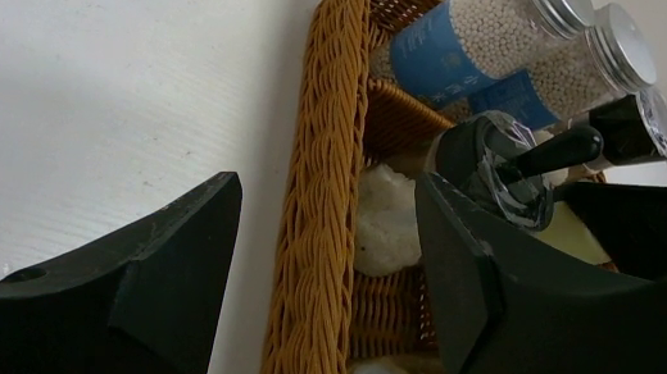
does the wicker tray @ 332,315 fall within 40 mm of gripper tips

no

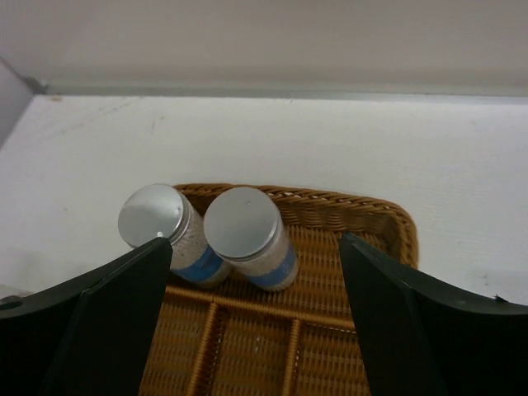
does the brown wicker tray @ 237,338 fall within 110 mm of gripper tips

no

